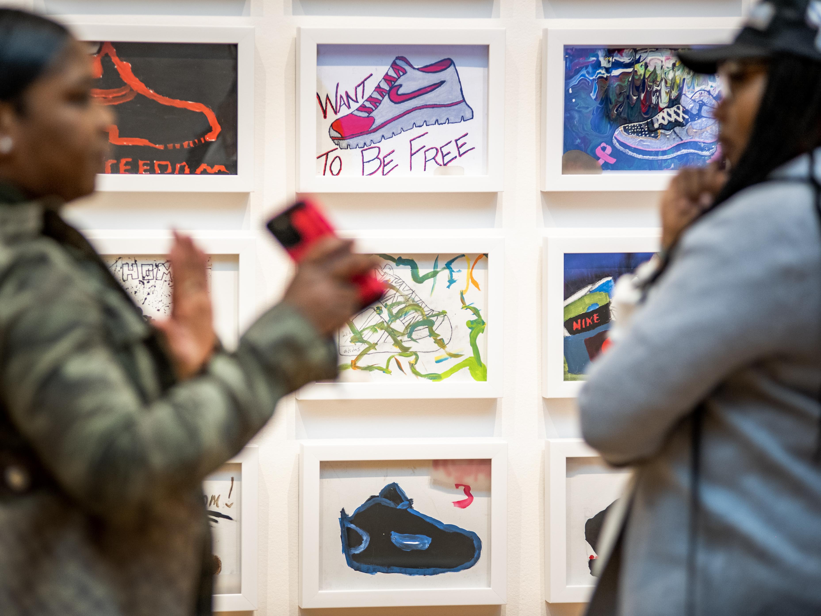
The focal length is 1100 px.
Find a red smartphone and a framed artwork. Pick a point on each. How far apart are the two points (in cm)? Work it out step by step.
Red smartphone: pixel (311, 231), depth ≈ 123.7 cm
Framed artwork: pixel (402, 522), depth ≈ 195.3 cm
Offset across the image ≈ 47.6 cm
Depth offset = 195.3 - 123.7 = 71.6 cm
Straight-line distance = √(offset across the image² + depth offset²) = √(47.6² + 71.6²) = 86.0 cm
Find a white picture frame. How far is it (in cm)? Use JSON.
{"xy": [396, 39], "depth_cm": 190.4}
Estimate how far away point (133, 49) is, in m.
1.899
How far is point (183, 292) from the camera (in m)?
1.219
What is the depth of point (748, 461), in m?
1.196
